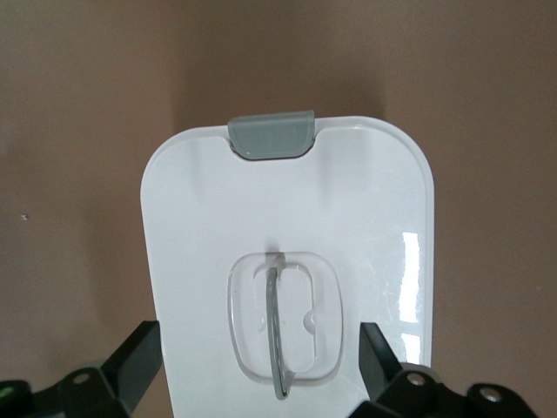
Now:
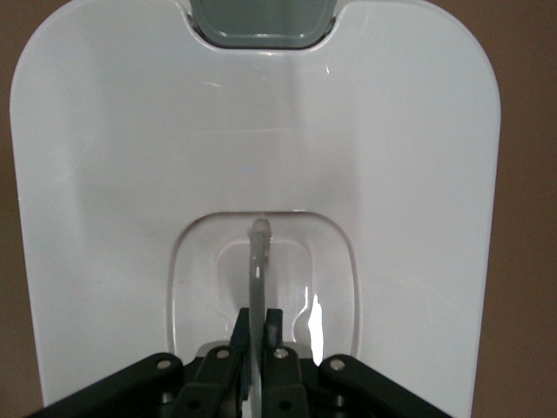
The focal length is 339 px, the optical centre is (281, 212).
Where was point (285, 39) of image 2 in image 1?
moved
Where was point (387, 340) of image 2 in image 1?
out of view
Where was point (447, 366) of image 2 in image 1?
out of view
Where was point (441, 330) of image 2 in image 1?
out of view
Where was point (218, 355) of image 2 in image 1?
on the gripper
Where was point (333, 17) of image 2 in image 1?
moved
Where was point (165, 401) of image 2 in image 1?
on the gripper
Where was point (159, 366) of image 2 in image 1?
on the gripper
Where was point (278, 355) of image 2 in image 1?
on the gripper
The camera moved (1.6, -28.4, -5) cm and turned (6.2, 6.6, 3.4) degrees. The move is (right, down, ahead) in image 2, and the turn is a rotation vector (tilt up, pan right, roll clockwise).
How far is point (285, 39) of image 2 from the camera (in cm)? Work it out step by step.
In image 1: it moved, so can't triangulate
Depth ≈ 14.2 cm
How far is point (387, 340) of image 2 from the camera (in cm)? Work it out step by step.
In image 1: out of view, so can't triangulate
Depth ≈ 16.9 cm
